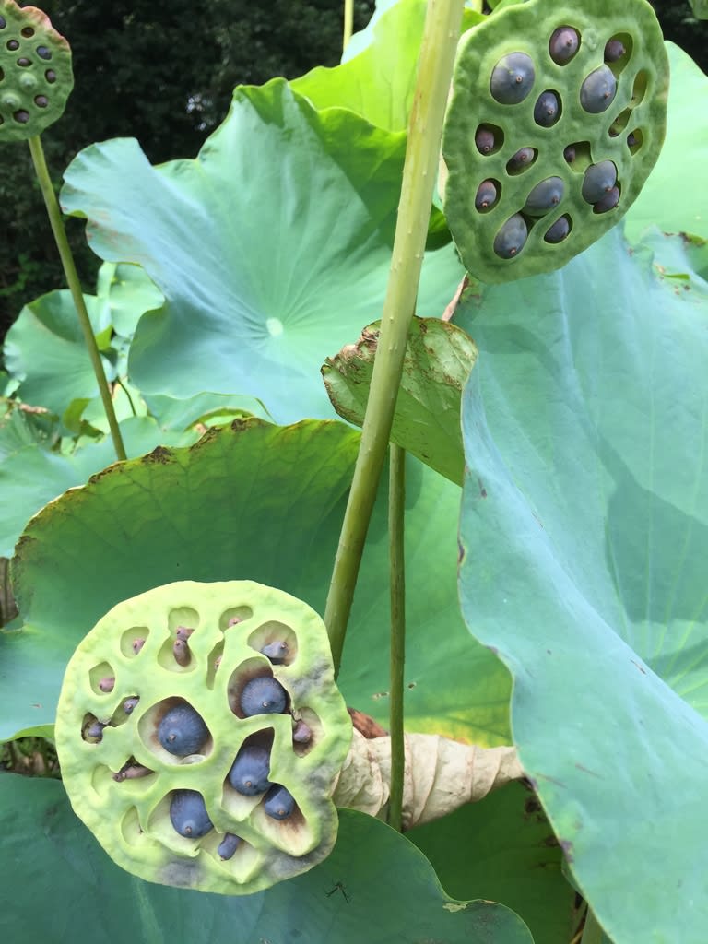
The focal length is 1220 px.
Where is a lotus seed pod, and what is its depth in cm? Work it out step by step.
Pixel: (205, 737)
Endpoints: (188, 584), (225, 892)
Size in pixels = √((225 - 188)² + (892 - 584)²) = 310 px
Physical size ≈ 9.6 cm
Distance = focal length · physical size / size in pixels = 1220 · 9.6 / 310 = 37.8 cm
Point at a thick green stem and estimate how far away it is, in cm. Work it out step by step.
Pixel: (396, 630)
Endpoints: (396, 445), (396, 828)
Size in pixels = 828 - 445 = 383 px
Physical size ≈ 15.1 cm
Distance = focal length · physical size / size in pixels = 1220 · 15.1 / 383 = 48.1 cm
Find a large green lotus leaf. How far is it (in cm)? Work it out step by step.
Pixel: (257, 540)
Endpoints: (23, 540), (454, 593)
Size in pixels = √((454 - 23)² + (593 - 540)²) = 434 px
Physical size ≈ 21.3 cm
Distance = focal length · physical size / size in pixels = 1220 · 21.3 / 434 = 59.9 cm
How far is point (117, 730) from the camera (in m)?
0.38
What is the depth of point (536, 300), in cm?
52.8
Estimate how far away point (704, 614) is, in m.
0.53
